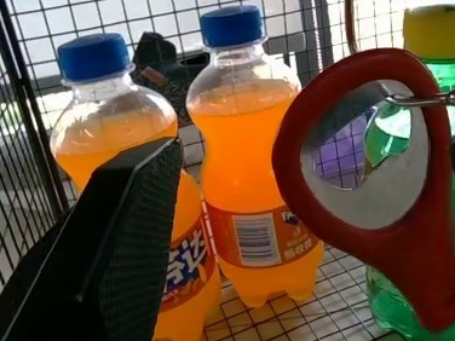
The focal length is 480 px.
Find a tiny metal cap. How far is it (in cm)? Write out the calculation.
Location: (230, 25)
Opposite edges: (201, 31), (262, 21)
Apparent span = √((262 - 201)² + (31 - 21)²) = 62 px
Physical span ≈ 3.1 cm
Depth = focal length × physical span / apparent span = 480 × 3.1 / 62 = 24.0 cm
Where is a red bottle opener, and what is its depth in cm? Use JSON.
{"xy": [393, 223], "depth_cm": 12.4}
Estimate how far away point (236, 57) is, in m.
0.247
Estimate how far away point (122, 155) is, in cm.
8.9
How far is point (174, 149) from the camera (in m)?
0.103
